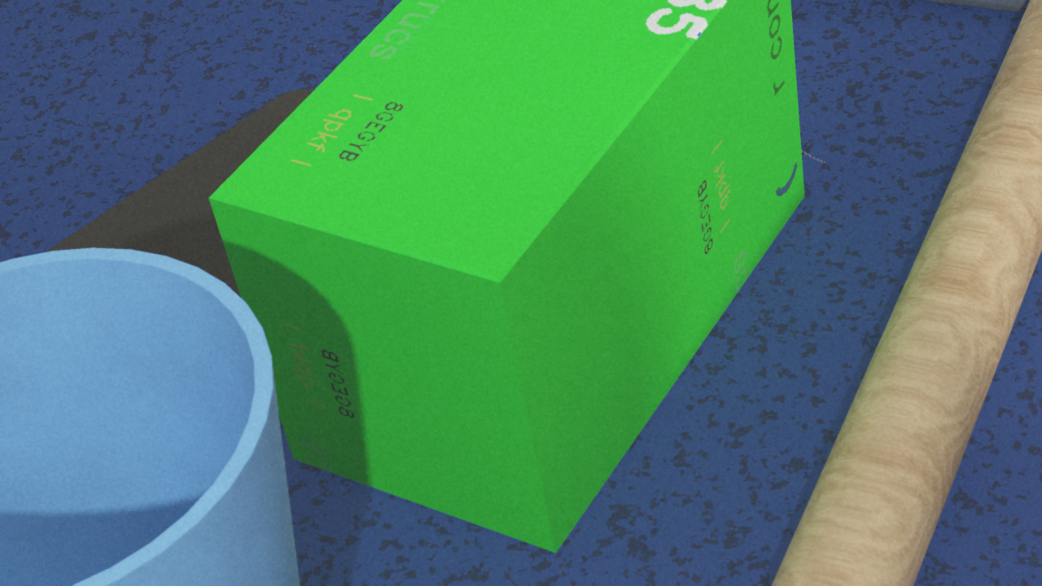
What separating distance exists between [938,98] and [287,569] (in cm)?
23.8

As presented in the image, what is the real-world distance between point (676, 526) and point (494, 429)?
4.8cm

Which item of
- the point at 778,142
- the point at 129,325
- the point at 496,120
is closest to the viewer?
the point at 129,325

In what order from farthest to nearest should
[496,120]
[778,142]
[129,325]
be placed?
[778,142] > [496,120] > [129,325]

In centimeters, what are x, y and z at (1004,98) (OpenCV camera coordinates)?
(11.2, -4.5, 47.6)

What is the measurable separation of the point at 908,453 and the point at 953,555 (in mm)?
26

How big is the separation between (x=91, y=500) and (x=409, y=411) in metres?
0.066

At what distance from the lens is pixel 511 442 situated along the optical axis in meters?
0.406

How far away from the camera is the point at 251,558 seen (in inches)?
13.28

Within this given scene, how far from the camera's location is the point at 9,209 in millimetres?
541

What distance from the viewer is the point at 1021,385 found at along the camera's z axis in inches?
17.37

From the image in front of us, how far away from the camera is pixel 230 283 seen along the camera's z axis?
19.38 inches

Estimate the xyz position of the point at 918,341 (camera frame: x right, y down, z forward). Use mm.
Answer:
(82, 10, 420)

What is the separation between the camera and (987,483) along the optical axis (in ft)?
1.385

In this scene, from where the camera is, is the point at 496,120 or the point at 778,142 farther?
the point at 778,142

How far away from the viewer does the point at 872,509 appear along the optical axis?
389mm

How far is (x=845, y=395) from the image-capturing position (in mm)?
447

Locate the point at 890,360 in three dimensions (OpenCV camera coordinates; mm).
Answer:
(76, 14, 419)

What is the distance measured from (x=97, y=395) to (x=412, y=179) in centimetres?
7.3

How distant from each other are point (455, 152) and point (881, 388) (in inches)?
3.87

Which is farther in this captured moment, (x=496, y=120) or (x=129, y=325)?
(x=496, y=120)

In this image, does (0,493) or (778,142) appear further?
(778,142)

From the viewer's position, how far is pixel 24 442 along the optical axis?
388mm
